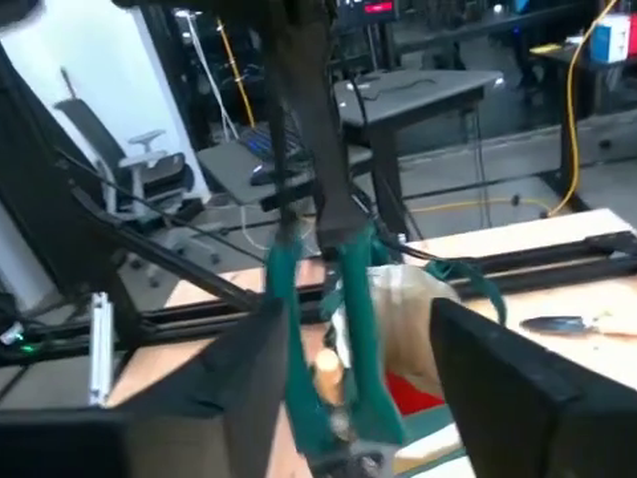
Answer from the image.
[request] How far is the wooden-handled trowel at pixel (609,325) located from the point at (454,177)? Measure in m.
[reply] That's roughly 2.73 meters.
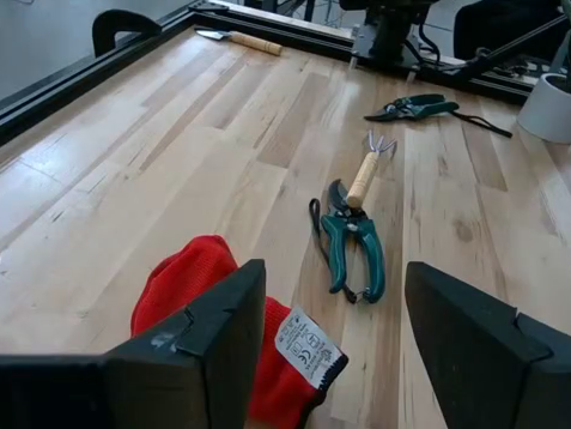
[request] How far is the point at (514,320) located from the glove at pixel (187,277)? Measure in m.
[reply] That's roughly 0.20 meters.
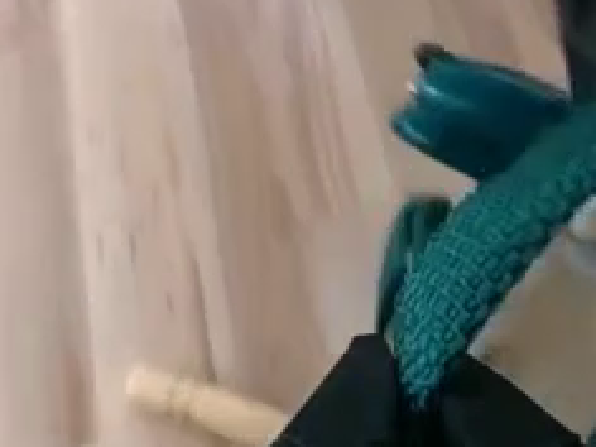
[request] How far is the point at (281,11) located from the wooden handle at pixel (203,407)? Measure in m.
[reply] That's roughly 0.20 meters.
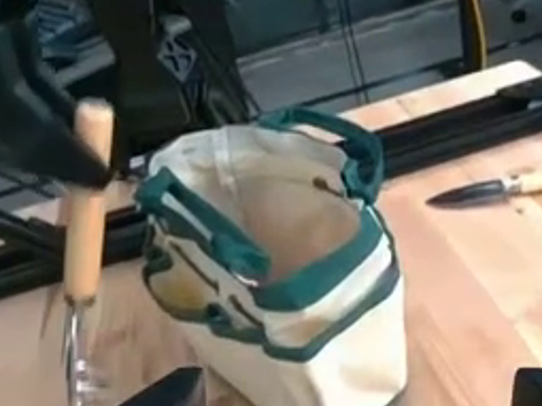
[request] How far is the point at (421,215) located from the wooden-handled hand rake at pixel (86,241)? Measure in m.
[reply] That's roughly 0.37 meters.
